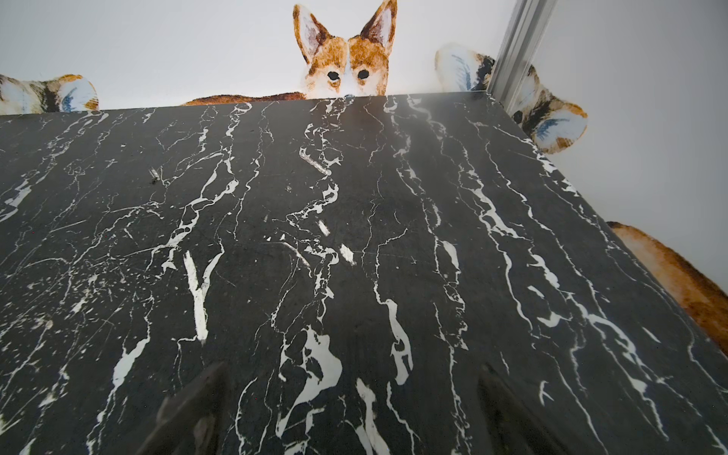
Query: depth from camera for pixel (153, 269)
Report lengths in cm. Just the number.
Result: 20.5
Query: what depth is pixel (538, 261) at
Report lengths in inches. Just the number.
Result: 8.1
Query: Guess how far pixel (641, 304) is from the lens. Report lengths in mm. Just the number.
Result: 182
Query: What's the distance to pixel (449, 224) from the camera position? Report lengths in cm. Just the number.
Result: 23.0
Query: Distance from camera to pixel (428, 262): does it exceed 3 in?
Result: yes
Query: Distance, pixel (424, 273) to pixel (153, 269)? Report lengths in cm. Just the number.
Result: 21.6
